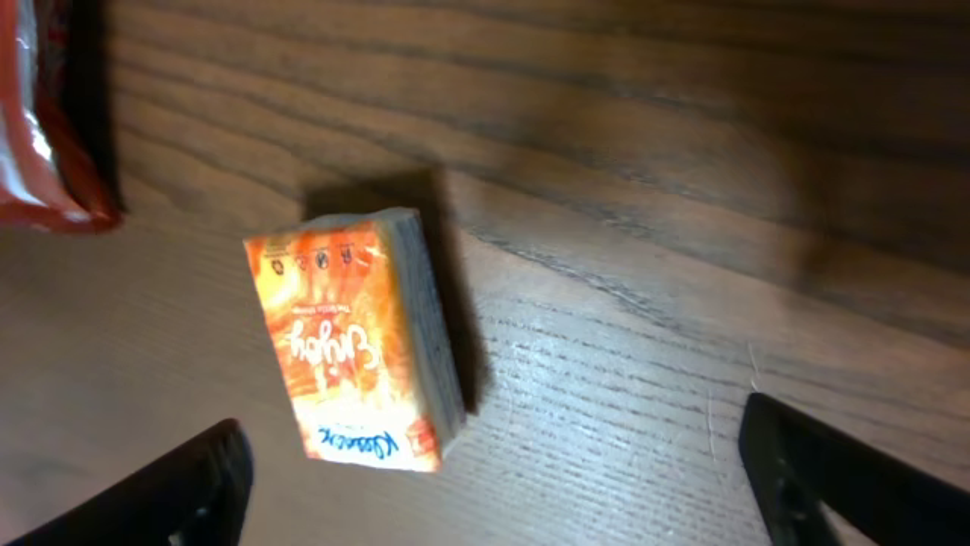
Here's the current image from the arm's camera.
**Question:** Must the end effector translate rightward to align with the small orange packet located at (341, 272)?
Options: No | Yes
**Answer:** No

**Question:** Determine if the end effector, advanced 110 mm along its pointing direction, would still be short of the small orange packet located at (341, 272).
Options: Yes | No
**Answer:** No

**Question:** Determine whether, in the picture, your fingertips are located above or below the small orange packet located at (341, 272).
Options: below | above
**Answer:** below

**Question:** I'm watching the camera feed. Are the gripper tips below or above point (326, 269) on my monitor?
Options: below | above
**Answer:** below

